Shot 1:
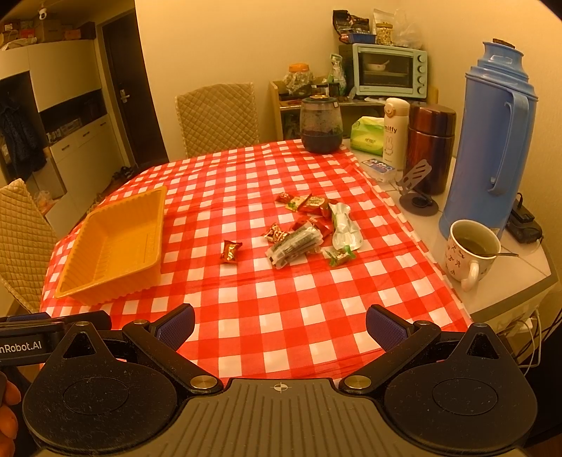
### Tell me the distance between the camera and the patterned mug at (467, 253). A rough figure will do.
~292 mm

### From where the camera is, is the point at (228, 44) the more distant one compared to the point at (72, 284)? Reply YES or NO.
YES

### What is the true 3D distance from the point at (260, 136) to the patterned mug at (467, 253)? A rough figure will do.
~1518 mm

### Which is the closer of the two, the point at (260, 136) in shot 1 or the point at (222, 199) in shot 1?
the point at (222, 199) in shot 1

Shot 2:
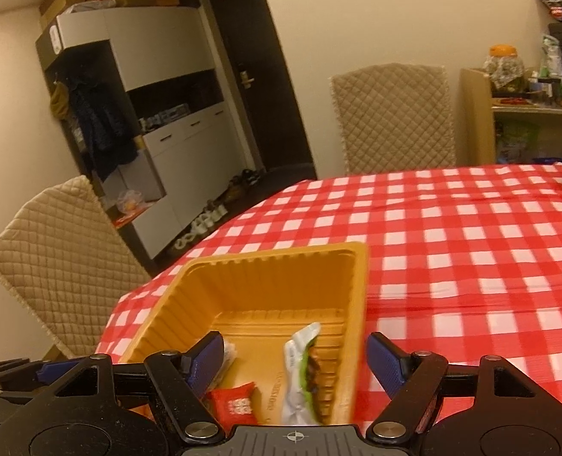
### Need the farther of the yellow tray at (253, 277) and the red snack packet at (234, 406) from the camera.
the yellow tray

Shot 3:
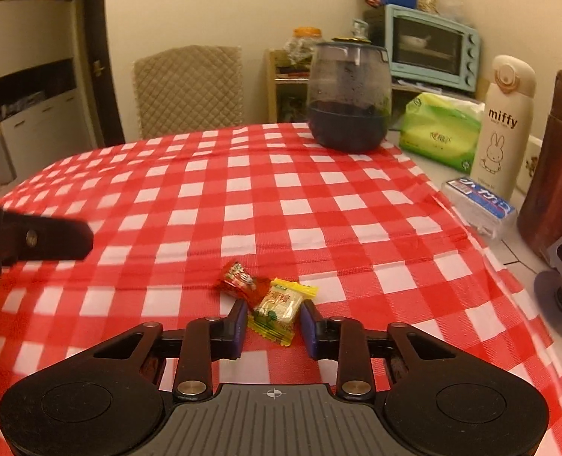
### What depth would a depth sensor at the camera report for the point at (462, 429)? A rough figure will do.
~36 mm

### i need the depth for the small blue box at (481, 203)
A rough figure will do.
~231 mm

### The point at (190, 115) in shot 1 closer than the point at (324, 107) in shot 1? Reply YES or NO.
NO

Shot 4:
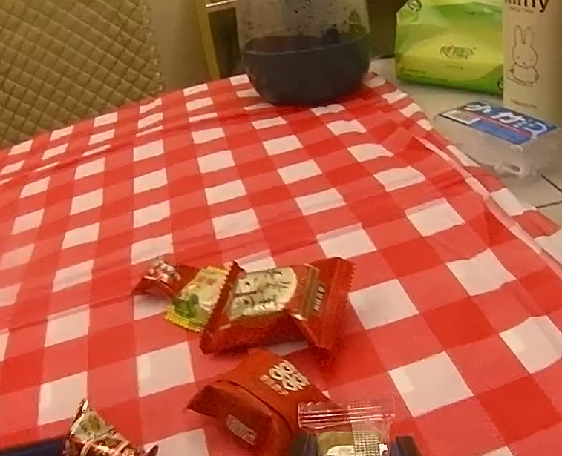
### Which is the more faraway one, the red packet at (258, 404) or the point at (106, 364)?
the point at (106, 364)

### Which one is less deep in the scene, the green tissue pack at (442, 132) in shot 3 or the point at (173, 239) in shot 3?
the point at (173, 239) in shot 3

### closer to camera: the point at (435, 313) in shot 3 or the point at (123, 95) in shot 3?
the point at (435, 313) in shot 3

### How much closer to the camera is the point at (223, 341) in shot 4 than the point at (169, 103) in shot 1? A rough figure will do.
1143 mm

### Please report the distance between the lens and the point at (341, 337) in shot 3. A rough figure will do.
~83 mm

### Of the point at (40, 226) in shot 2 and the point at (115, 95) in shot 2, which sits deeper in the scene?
the point at (115, 95) in shot 2

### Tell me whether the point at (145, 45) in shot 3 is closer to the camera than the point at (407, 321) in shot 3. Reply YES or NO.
NO

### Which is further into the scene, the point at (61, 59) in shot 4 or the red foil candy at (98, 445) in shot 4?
the point at (61, 59) in shot 4

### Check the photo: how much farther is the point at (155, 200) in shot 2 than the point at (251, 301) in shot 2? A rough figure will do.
~1923 mm

